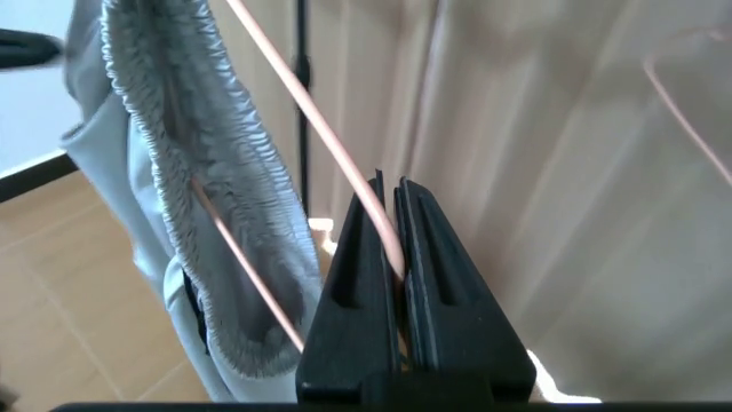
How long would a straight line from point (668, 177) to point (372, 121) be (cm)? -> 57.4 centimetres.
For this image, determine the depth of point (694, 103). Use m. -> 0.546 metres.
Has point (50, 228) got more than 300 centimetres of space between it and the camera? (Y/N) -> N.
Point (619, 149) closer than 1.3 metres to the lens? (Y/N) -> Y.
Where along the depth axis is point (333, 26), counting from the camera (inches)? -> 30.9 inches.
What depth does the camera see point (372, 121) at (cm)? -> 87.5 centimetres.
